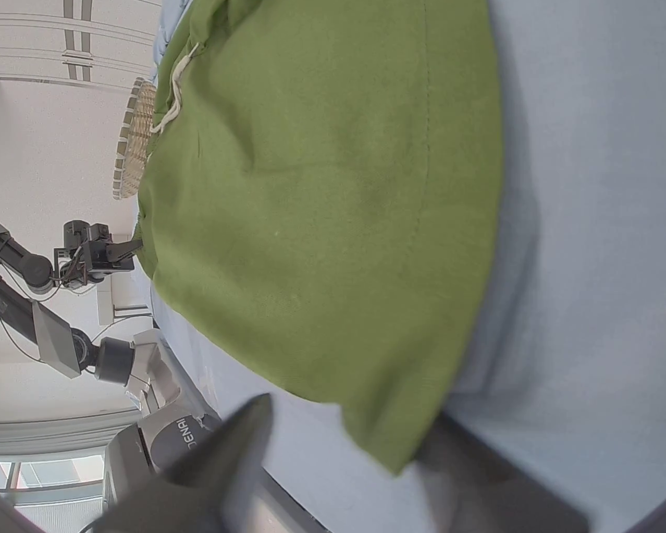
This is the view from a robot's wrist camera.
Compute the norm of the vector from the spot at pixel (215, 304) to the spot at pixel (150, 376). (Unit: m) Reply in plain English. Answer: Straight-line distance, the spot at pixel (215, 304) to the spot at pixel (150, 376): 0.305m.
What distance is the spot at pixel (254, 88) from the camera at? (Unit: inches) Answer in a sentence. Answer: Looking through the camera, the spot at pixel (254, 88) is about 7.0in away.
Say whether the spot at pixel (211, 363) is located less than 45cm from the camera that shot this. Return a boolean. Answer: True
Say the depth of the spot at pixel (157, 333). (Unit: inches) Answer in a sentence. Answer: In this image, the depth of the spot at pixel (157, 333) is roughly 17.3in.
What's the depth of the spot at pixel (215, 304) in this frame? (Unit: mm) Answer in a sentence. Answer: The camera sees the spot at pixel (215, 304) at a depth of 193mm.
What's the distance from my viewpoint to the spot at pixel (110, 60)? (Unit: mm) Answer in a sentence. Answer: The spot at pixel (110, 60) lies at roughly 1272mm from the camera.
